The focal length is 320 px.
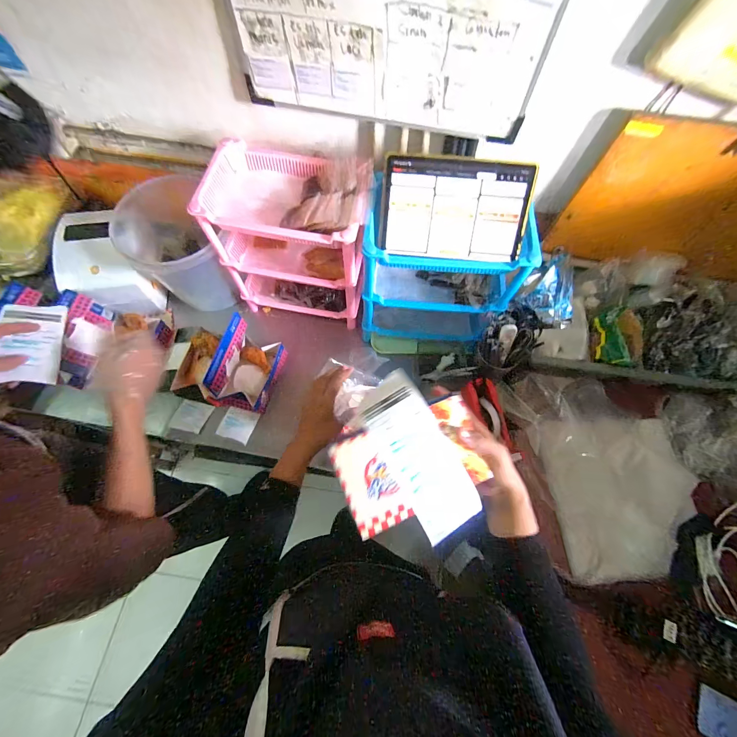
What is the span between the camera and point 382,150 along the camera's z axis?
0.637 m

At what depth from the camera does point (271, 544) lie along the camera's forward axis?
45.2 centimetres

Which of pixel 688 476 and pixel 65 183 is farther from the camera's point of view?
pixel 65 183

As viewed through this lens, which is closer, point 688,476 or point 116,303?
point 688,476

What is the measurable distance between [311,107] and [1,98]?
0.529 m

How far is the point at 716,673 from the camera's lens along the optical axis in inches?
22.25

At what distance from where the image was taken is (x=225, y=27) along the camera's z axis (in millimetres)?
519

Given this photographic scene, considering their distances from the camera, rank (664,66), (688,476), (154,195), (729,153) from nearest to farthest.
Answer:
(664,66)
(729,153)
(688,476)
(154,195)

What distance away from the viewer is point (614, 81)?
20.06 inches

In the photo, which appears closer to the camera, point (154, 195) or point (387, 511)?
point (387, 511)

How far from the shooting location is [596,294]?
746 millimetres

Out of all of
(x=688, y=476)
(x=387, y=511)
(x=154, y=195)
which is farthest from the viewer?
(x=154, y=195)

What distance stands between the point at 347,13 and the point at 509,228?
0.403 m

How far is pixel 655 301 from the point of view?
0.679m

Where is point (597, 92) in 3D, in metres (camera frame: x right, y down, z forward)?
(0.380, -0.457, 0.529)

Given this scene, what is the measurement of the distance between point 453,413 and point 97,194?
3.472 ft

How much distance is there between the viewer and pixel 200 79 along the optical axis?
1.942 feet

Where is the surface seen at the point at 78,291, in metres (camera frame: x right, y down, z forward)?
(-0.649, -0.173, 0.714)

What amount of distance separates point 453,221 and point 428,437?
39.7cm

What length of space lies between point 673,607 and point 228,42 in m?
1.278

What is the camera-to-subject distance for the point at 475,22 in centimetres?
44.2

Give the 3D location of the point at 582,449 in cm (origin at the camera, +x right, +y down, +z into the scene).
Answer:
(44.8, 17.1, 66.8)

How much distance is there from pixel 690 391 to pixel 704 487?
20.3 cm
